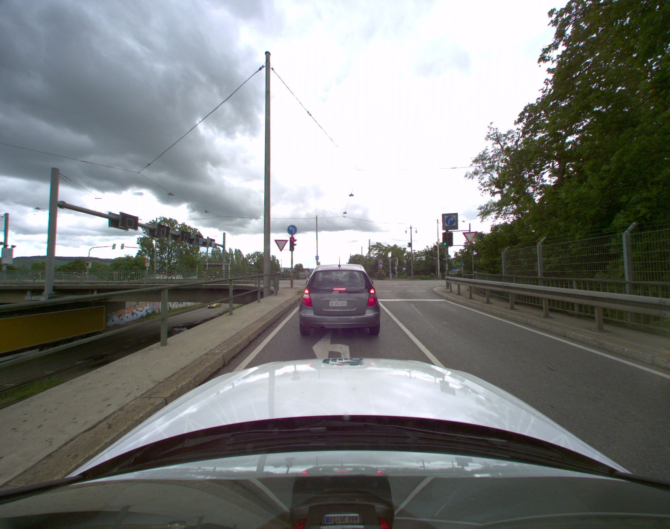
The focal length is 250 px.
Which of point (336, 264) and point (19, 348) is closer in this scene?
point (336, 264)

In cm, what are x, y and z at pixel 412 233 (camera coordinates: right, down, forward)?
(852, -338, 2953)

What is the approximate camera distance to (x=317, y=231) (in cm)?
4679

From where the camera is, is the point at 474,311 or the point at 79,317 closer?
the point at 474,311

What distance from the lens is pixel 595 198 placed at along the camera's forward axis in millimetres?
8501

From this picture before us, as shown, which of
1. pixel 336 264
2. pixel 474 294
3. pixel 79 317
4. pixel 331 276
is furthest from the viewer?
pixel 79 317

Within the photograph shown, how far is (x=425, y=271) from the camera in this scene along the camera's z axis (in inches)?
2248

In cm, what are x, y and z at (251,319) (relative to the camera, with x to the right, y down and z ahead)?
(-218, 140, 623)

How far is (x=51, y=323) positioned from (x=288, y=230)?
2702 centimetres

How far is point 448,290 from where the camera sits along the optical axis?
552 inches

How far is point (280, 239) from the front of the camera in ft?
50.2

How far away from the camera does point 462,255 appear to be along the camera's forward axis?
51.4 m

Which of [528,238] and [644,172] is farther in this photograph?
[528,238]

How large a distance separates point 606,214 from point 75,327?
1668 inches

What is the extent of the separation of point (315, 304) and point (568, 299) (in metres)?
5.81

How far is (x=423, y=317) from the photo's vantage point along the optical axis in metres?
7.22

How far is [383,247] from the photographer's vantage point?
2907 inches

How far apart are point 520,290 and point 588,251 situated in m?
8.36

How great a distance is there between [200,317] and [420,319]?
47107 millimetres

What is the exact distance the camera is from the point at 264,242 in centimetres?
1176

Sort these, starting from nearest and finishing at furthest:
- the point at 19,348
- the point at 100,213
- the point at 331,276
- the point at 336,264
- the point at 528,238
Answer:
the point at 336,264
the point at 331,276
the point at 528,238
the point at 100,213
the point at 19,348

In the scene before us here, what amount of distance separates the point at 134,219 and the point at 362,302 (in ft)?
86.8

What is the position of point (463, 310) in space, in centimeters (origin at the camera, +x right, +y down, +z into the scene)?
(415, 157, 838)
